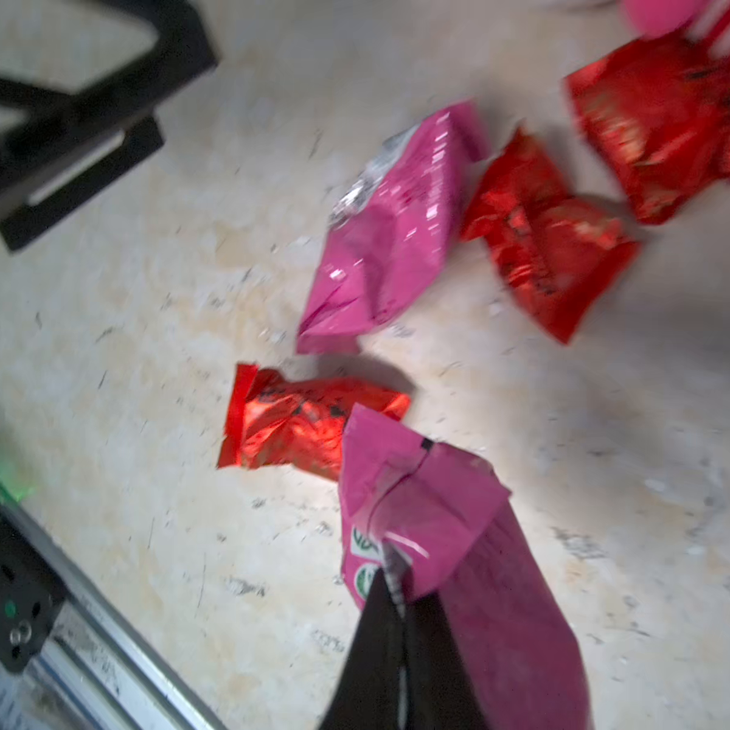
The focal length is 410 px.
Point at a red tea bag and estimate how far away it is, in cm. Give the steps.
Position in the image: (561, 247)
Edge pixels: (483, 177), (600, 294)
Apparent size = √((600 - 483)² + (294 - 177)²) = 165 px
Physical size ≈ 7.1 cm
Distance from the camera = focal length · physical size / apparent size = 410 · 7.1 / 165 = 17.6 cm
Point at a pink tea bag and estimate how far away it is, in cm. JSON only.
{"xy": [398, 214], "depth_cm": 19.3}
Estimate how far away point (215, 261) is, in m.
0.26
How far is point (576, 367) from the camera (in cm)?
20.5
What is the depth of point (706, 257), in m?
0.19
